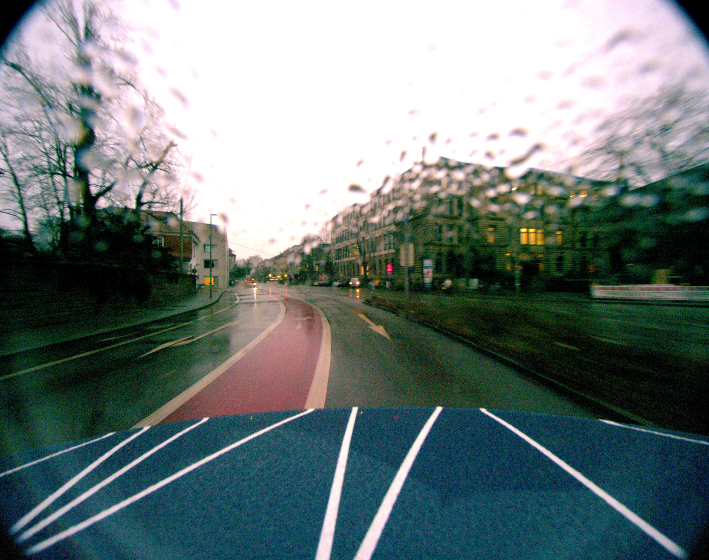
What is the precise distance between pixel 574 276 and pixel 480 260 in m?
22.1

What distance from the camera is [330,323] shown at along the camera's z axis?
975 cm

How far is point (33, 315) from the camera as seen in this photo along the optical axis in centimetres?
903

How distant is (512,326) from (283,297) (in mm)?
22312

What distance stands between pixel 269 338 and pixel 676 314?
2628cm

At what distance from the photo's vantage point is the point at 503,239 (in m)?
40.8

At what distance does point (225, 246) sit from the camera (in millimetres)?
54338

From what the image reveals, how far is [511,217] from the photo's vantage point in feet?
138

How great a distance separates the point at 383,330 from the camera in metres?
8.34

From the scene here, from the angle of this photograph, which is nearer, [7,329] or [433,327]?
[433,327]

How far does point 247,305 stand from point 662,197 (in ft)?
127

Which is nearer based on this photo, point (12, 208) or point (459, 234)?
point (12, 208)

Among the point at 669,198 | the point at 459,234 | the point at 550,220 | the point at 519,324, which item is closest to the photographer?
the point at 519,324

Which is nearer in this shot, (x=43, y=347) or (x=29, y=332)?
(x=43, y=347)

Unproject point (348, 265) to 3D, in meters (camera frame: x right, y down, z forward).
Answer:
(-1.80, -4.61, 64.93)

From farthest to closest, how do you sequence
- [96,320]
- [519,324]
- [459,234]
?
[459,234] > [96,320] > [519,324]

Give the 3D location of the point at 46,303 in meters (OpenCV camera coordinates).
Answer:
(-11.71, 0.80, 9.43)

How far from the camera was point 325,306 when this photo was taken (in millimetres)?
16549

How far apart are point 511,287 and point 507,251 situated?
1564cm

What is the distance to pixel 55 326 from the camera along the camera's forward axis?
9.69m

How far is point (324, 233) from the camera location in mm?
59805

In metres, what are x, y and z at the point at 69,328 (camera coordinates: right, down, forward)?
(-11.09, 1.77, 9.64)

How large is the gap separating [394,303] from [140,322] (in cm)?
1171
